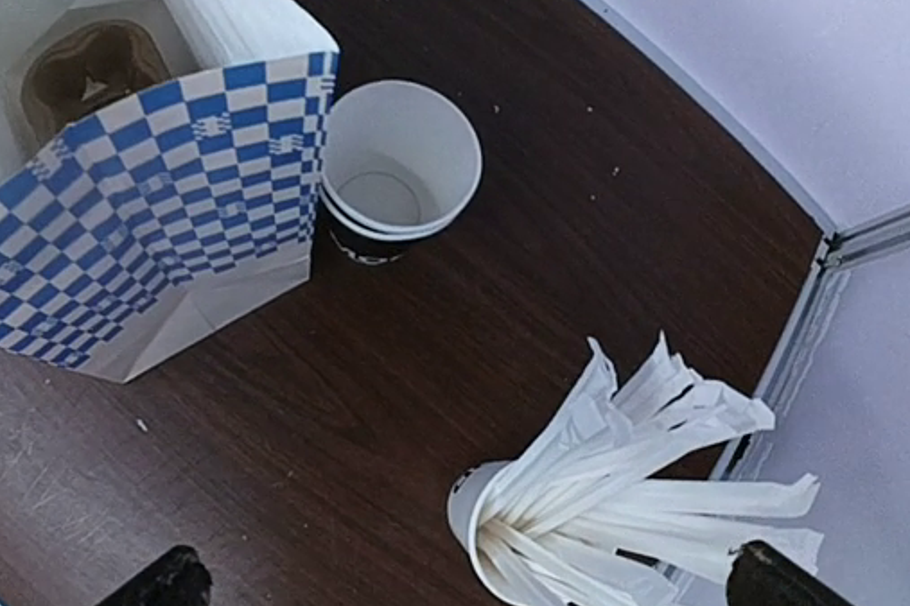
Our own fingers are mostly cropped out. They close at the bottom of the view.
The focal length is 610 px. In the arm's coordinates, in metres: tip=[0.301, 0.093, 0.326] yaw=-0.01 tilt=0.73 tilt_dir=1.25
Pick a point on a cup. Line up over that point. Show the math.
Cup: pixel (402, 153)
Where the gripper would land: (345, 477)
Error right in the image ≈ 0.026 m
Error up in the image ≈ 0.202 m
Image right, in the arm's axes = (cos(yaw), sin(yaw)) = (cos(-0.01), sin(-0.01)) = (1.000, -0.010)
Image up, in the arm's axes = (-sin(yaw), cos(yaw)) = (0.010, 1.000)
Move = error right × image right + error up × image up = 0.026 × (1.000, -0.010) + 0.202 × (0.010, 1.000) = (0.028, 0.202) m
New position = tip + move = (0.301, 0.093) + (0.028, 0.202) = (0.329, 0.295) m
Length of the move = √(0.028² + 0.202²) = 0.204 m
Lined up before moving (within 0.02 m)? 0.204 ≥ 0.02, so no
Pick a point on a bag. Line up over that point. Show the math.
Bag: pixel (96, 248)
Where the gripper would land: (345, 477)
Error right in the image ≈ -0.105 m
Error up in the image ≈ 0.087 m
Image right, in the arm's axes = (cos(yaw), sin(yaw)) = (cos(-0.01), sin(-0.01)) = (1.000, -0.010)
Image up, in the arm's axes = (-sin(yaw), cos(yaw)) = (0.010, 1.000)
Move = error right × image right + error up × image up = -0.105 × (1.000, -0.010) + 0.087 × (0.010, 1.000) = (-0.104, 0.088) m
New position = tip + move = (0.301, 0.093) + (-0.104, 0.088) = (0.197, 0.181) m
Length of the move = √((-0.104)² + 0.088²) = 0.136 m
Lined up before moving (within 0.02 m)? 0.136 ≥ 0.02, so no
